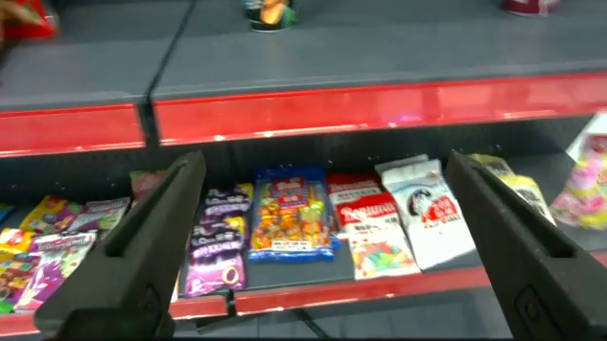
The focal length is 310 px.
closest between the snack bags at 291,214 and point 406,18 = point 406,18
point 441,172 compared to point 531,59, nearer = point 531,59
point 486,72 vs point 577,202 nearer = point 486,72
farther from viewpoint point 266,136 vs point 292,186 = point 292,186
